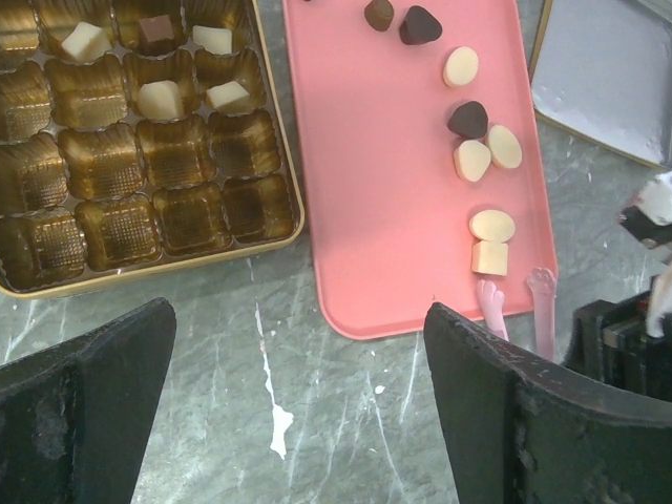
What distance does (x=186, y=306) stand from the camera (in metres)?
0.32

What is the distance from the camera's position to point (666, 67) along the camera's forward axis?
49.7cm

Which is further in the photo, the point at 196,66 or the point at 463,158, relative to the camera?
the point at 463,158

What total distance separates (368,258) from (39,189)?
0.24 m

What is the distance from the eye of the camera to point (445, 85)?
0.40 meters

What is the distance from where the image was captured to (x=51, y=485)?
79 millimetres

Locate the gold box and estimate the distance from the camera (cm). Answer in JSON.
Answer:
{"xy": [134, 268], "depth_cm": 25.7}

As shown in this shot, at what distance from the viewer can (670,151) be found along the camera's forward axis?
0.48m

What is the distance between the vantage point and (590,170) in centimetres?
44.9

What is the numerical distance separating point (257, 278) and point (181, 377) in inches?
3.45

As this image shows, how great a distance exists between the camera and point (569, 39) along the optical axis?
0.45 m

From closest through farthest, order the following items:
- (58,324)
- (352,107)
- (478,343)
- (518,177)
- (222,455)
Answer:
(478,343) → (58,324) → (222,455) → (352,107) → (518,177)

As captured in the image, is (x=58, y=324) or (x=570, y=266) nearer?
(x=58, y=324)

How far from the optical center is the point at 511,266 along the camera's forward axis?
1.326 feet

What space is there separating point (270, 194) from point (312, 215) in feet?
0.14

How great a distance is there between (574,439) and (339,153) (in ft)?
1.04

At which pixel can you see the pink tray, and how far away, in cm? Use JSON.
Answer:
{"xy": [376, 210], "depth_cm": 36.9}

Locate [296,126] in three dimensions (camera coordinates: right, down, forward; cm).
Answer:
(-3.1, -9.8, 35.4)

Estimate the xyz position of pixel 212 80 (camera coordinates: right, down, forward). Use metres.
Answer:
(-0.085, -0.119, 0.309)
